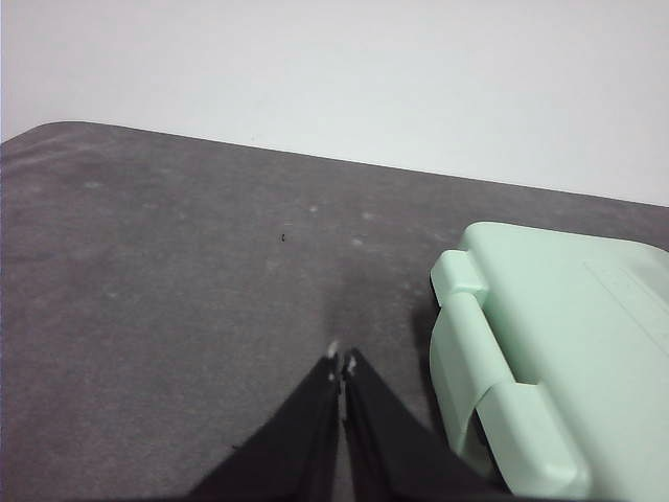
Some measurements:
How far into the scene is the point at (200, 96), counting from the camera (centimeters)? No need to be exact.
65 cm
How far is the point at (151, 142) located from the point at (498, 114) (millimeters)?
486 mm
